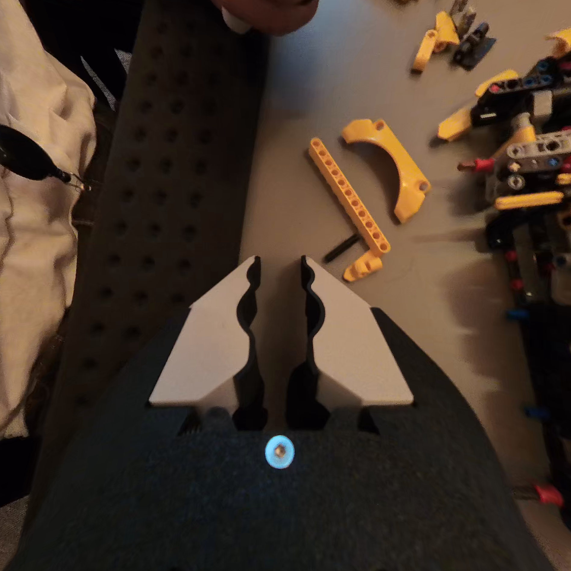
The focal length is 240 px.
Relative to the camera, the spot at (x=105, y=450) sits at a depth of five centimetres.
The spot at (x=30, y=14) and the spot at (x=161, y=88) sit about twenty-three centimetres from each other.
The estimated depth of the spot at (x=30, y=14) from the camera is twenty-four centimetres.
